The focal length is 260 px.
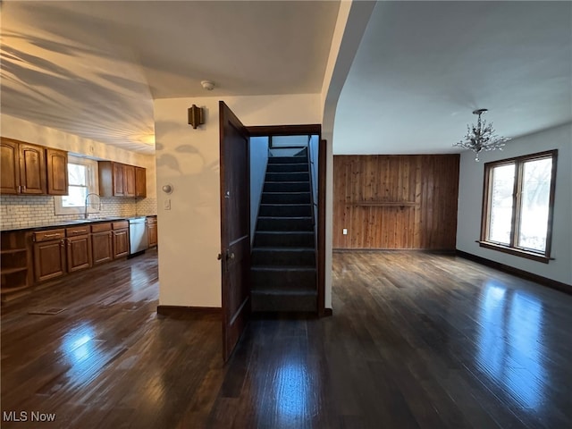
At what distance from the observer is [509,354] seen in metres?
2.15

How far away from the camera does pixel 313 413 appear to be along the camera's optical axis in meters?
1.54

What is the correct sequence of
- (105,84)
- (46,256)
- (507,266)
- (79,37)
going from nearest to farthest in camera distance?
(79,37)
(105,84)
(46,256)
(507,266)

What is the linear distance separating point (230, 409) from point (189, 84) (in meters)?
2.70

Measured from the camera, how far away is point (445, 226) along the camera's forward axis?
20.9 feet

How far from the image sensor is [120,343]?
2279mm

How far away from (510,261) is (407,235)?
2.11 meters

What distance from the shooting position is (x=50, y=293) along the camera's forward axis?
3.47m

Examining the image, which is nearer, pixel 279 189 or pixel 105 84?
pixel 105 84

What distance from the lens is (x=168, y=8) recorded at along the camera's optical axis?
4.97 ft

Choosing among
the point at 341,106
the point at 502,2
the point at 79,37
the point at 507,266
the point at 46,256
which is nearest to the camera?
the point at 502,2

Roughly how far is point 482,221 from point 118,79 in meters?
6.64

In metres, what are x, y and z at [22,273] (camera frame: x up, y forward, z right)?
(-0.80, 3.43, -3.53)

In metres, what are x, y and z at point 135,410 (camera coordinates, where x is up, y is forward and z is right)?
(-1.19, 1.55, -0.91)

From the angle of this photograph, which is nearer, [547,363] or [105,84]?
[547,363]

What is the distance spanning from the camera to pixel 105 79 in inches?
94.4

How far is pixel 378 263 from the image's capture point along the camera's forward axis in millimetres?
5301

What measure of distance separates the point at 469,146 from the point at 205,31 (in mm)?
3785

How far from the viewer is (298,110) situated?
2.75 meters

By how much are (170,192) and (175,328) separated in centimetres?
143

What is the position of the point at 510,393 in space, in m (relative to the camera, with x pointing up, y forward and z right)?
(-1.20, 1.71, 1.51)

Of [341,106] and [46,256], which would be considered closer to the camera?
[341,106]

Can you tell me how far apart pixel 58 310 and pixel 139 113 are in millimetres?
2545
